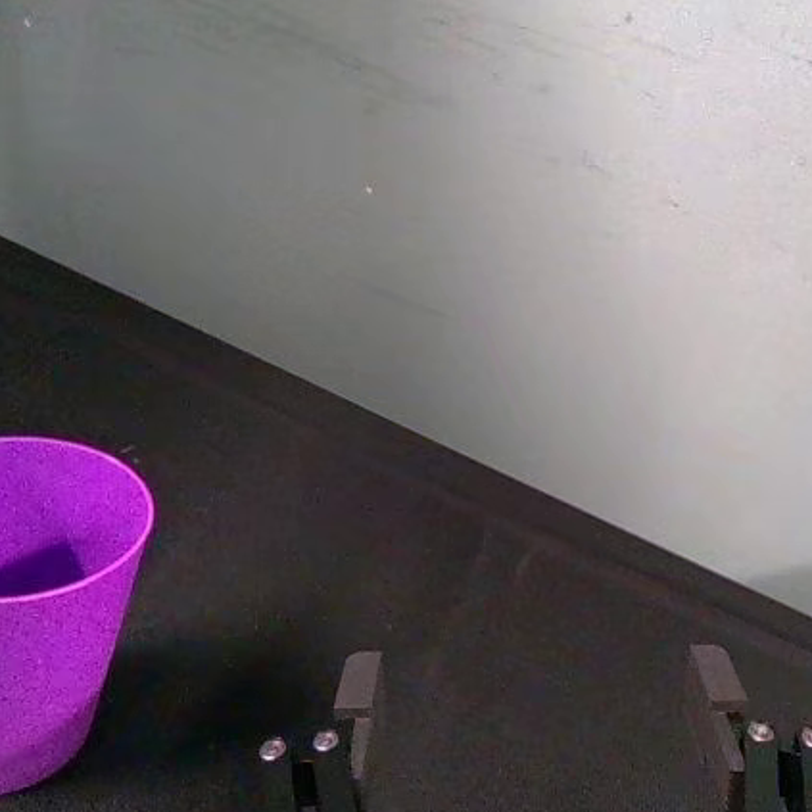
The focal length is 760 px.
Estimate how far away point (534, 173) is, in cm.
66.7
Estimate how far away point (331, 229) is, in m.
0.748
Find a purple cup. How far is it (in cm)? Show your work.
Pixel: (8, 540)
Edges: (11, 438), (11, 789)
Size in pixels = 789 - 438 = 351 px
Real size ≈ 9.9 cm
Depth = focal length × real size / size in pixels = 760 × 9.9 / 351 = 21.4 cm
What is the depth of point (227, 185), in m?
0.766
